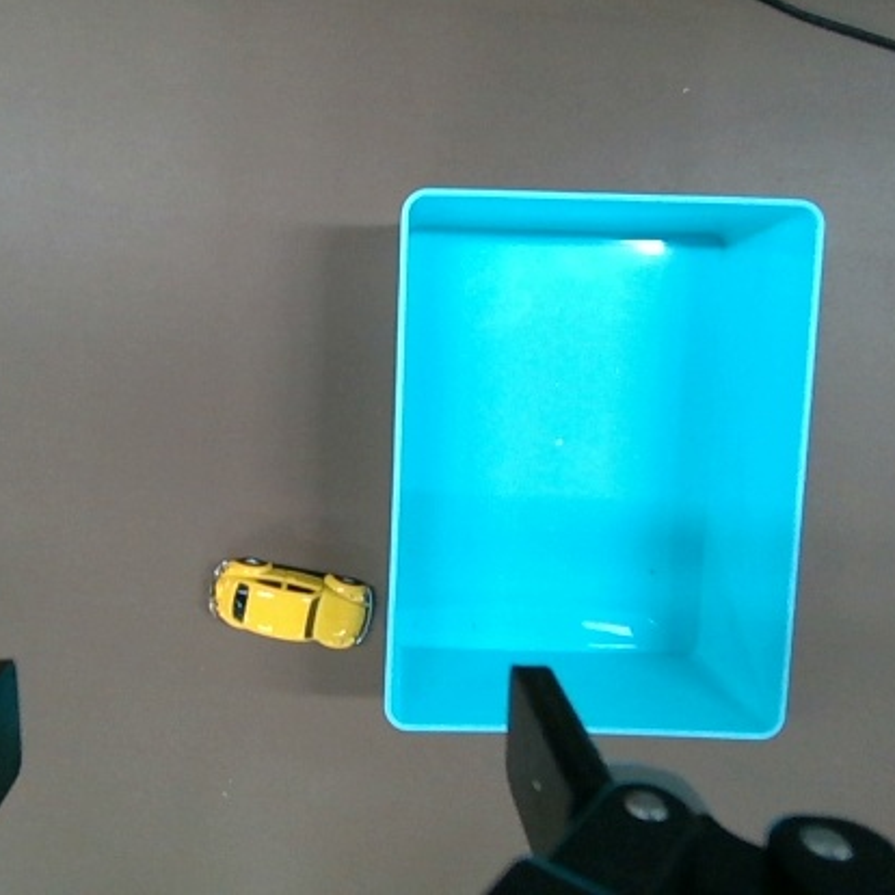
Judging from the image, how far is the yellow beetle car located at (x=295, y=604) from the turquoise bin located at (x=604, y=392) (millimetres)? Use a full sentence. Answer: The segment joining the yellow beetle car located at (x=295, y=604) and the turquoise bin located at (x=604, y=392) has a length of 258 millimetres.
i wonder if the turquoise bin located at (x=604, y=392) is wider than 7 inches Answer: Yes
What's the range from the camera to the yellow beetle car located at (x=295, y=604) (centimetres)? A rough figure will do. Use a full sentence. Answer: Seen from the camera, the yellow beetle car located at (x=295, y=604) lies at a depth of 56 centimetres.
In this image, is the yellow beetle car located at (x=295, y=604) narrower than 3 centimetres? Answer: No
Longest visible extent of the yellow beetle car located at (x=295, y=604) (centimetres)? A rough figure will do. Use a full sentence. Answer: In the real world, the longest dimension of the yellow beetle car located at (x=295, y=604) is about 11 centimetres.
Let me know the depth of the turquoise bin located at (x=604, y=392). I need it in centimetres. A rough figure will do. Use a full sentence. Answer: The camera is separated from the turquoise bin located at (x=604, y=392) by 58 centimetres.
